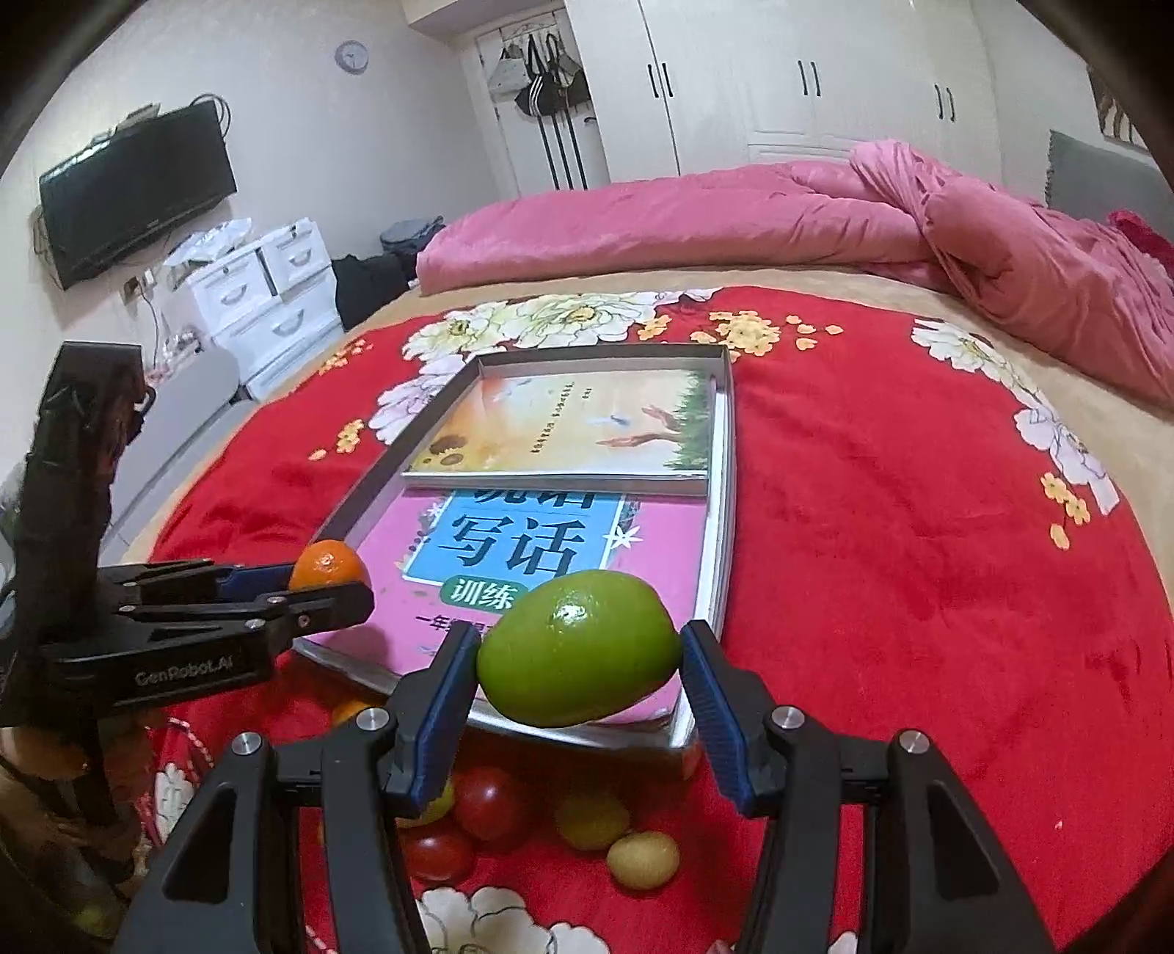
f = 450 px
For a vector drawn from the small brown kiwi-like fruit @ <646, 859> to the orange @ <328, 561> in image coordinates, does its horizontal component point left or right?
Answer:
left
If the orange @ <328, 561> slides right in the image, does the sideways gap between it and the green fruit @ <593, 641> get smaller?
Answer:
yes
